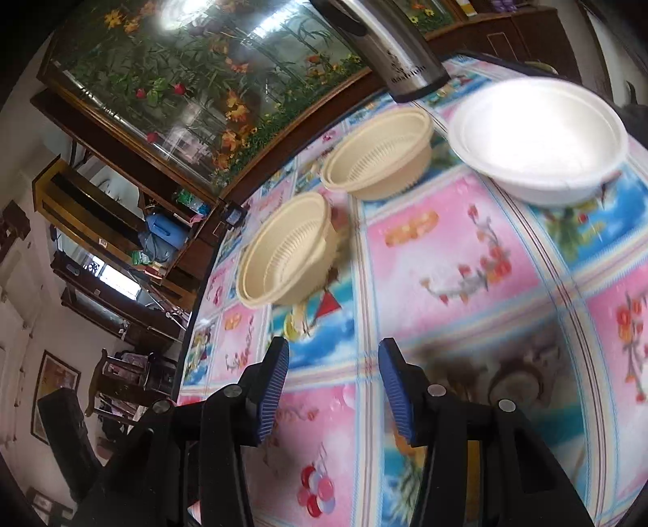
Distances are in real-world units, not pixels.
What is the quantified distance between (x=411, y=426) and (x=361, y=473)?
0.100 metres

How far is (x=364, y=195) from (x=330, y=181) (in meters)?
0.047

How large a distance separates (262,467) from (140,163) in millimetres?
1879

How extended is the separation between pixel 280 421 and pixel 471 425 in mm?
183

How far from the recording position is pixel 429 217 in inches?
7.91

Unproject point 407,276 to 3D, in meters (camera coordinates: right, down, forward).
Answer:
(0.060, -0.002, 0.189)

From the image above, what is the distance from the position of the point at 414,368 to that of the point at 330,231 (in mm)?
163

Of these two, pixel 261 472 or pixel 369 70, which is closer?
pixel 261 472

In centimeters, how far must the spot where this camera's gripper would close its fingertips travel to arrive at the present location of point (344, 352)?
6.9

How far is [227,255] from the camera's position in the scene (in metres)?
0.551

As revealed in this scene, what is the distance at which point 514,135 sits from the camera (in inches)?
5.85

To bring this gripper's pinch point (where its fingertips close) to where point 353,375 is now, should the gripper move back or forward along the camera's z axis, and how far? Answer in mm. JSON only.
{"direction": "forward", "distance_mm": 47}

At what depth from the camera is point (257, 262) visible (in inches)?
12.26

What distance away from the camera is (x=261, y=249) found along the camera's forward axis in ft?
1.038

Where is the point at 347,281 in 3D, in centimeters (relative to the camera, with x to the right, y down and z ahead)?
(1.6, 0.3, 23.2)

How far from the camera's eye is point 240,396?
75mm

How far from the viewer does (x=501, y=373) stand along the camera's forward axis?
0.108 meters

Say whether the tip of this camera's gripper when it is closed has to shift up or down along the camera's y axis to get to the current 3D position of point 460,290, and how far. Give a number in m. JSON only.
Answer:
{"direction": "up", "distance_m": 0.029}

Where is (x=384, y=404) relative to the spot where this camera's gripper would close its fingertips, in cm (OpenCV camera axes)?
(3.5, 4.7, 1.8)

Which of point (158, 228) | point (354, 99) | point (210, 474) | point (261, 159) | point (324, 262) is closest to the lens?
point (210, 474)

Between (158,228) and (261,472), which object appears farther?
(158,228)

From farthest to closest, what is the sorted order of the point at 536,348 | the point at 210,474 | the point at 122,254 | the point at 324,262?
the point at 122,254 → the point at 324,262 → the point at 536,348 → the point at 210,474

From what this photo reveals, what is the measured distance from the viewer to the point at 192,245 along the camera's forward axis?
1487 mm

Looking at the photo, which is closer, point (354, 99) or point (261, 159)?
point (354, 99)

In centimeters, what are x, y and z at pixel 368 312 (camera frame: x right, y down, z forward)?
(3.0, 2.7, 19.8)

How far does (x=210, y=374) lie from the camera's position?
33.6 cm

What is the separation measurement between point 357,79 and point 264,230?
1.023 m
